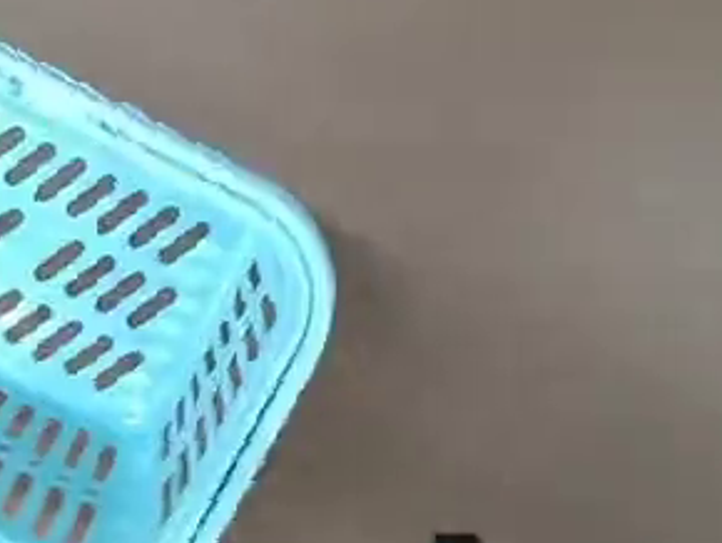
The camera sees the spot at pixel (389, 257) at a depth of 0.624 m.
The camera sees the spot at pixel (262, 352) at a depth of 0.466 m.
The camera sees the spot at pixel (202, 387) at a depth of 0.556 m.
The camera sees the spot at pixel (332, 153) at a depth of 0.607 m.
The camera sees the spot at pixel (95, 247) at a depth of 0.597 m.
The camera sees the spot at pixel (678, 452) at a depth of 0.671 m.
